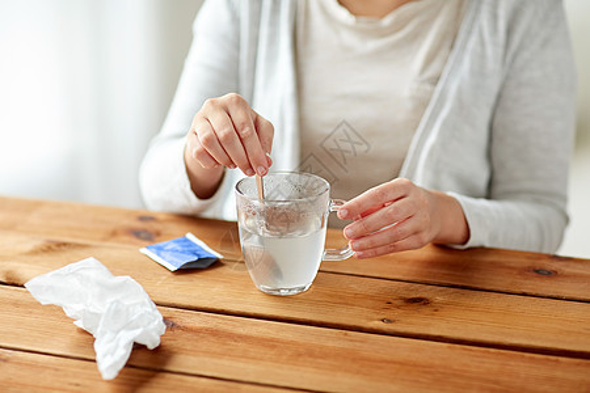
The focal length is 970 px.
If you stretched a string from the glass mug at 286,229 straight to the crumpled paper tissue at 102,309, how long would it be?
[1] 3.5 inches
[2] 6.8 inches
=> 2
how far apart the blue and white packet at 182,253 and point 307,316
[1] 14.3 inches
[2] 6.7 inches
=> 2
Depth to point 192,67, please.
[1] 20.8 inches
[2] 13.6 inches
[3] 48.7 inches
[4] 31.9 inches
=> 3
Estimate the true distance between point 164,265 and point 192,67.
[1] 14.6 inches
[2] 83.6 inches
[3] 26.2 inches
[4] 46.8 inches
=> 1
what is distance of the blue and white packet to the camera
[1] 38.0 inches
[2] 25.5 inches
=> 1
I want to know how far the crumpled paper tissue at 102,309 is from the camera.
[1] 32.6 inches
[2] 55.1 inches
[3] 157.8 inches
[4] 93.2 inches
=> 1
